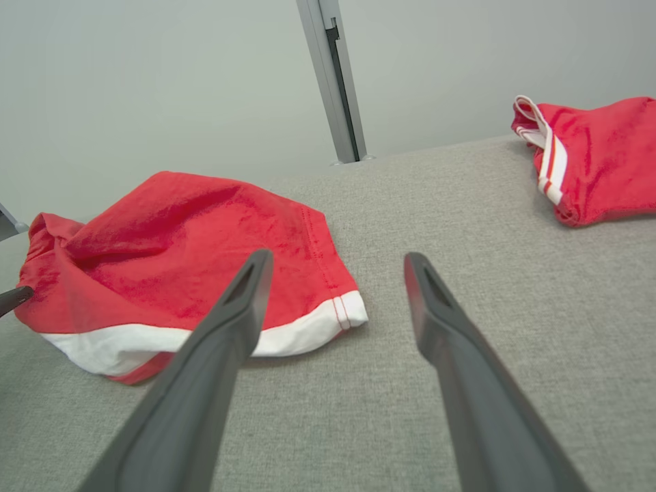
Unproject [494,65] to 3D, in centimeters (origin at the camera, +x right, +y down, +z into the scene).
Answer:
(29.5, -32.0, 57.0)

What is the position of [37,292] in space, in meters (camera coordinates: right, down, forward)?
(-0.219, 0.035, 0.256)

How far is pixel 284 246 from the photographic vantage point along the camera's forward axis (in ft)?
0.823

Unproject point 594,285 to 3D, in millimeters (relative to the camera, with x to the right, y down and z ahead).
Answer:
(159, 23, 191)

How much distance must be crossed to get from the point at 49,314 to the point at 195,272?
4.55 inches

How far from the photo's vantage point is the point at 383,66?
599mm

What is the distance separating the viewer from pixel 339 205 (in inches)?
12.98

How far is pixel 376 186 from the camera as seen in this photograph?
0.345m

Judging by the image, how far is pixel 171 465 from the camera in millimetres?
54

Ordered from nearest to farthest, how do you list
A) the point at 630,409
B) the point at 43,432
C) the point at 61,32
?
1. the point at 630,409
2. the point at 43,432
3. the point at 61,32

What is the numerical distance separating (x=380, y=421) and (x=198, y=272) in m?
0.150

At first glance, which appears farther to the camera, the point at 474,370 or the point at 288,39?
the point at 288,39

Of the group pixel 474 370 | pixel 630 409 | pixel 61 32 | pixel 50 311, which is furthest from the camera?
pixel 61 32

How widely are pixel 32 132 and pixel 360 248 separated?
93.0 cm

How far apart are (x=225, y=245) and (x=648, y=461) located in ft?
0.835

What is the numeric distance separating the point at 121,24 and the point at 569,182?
0.767m

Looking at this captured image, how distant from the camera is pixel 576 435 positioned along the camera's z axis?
14.0 centimetres

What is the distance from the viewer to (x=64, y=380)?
241 millimetres

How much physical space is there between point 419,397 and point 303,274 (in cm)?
10.7

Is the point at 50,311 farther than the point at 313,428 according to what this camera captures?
Yes

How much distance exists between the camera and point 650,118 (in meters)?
0.267

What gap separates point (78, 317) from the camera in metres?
0.228

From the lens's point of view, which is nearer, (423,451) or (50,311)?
(423,451)
